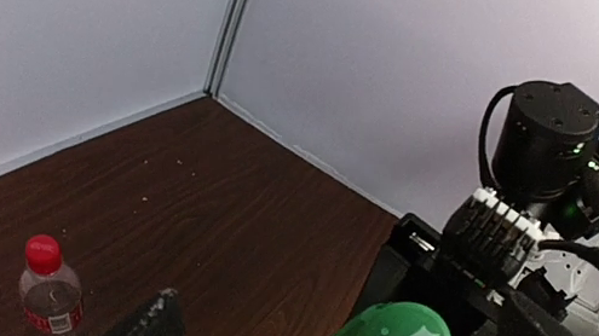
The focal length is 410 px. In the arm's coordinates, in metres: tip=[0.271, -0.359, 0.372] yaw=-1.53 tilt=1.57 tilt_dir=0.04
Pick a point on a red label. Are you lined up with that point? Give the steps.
Red label: pixel (55, 325)
Going straight down, the gripper lands: below the image
Error right in the image ≈ -0.170 m
Error up in the image ≈ 0.097 m
Image right, in the arm's axes = (cos(yaw), sin(yaw)) = (cos(-1.53), sin(-1.53)) = (0.041, -0.999)
Image up, in the arm's axes = (-sin(yaw), cos(yaw)) = (0.999, 0.041)
Move = error right × image right + error up × image up = -0.170 × (0.041, -0.999) + 0.097 × (0.999, 0.041) = (0.090, 0.174) m
Target = tip + move = (0.271, -0.359) + (0.090, 0.174) = (0.361, -0.185) m
Distance to move = √(0.090² + 0.174²) = 0.196 m
Lined up (within 0.02 m)? 0.196 ≥ 0.02, so no
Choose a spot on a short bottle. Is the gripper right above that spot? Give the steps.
Short bottle: pixel (50, 287)
Going straight down, the gripper lands: below the image
Error right in the image ≈ -0.174 m
Error up in the image ≈ 0.109 m
Image right, in the arm's axes = (cos(yaw), sin(yaw)) = (cos(-1.53), sin(-1.53)) = (0.041, -0.999)
Image up, in the arm's axes = (-sin(yaw), cos(yaw)) = (0.999, 0.041)
Move = error right × image right + error up × image up = -0.174 × (0.041, -0.999) + 0.109 × (0.999, 0.041) = (0.102, 0.178) m
Target = tip + move = (0.271, -0.359) + (0.102, 0.178) = (0.373, -0.181) m
Distance to move = √(0.102² + 0.178²) = 0.205 m
Lined up (within 0.02 m)? 0.205 ≥ 0.02, so no
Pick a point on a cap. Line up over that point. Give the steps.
Cap: pixel (41, 250)
Going straight down, the gripper lands: below the image
Error right in the image ≈ -0.180 m
Error up in the image ≈ 0.116 m
Image right, in the arm's axes = (cos(yaw), sin(yaw)) = (cos(-1.53), sin(-1.53)) = (0.041, -0.999)
Image up, in the arm's axes = (-sin(yaw), cos(yaw)) = (0.999, 0.041)
Move = error right × image right + error up × image up = -0.180 × (0.041, -0.999) + 0.116 × (0.999, 0.041) = (0.109, 0.185) m
Target = tip + move = (0.271, -0.359) + (0.109, 0.185) = (0.380, -0.174) m
Distance to move = √(0.109² + 0.185²) = 0.215 m
Already lined up (within 0.02 m)? 0.215 ≥ 0.02, so no
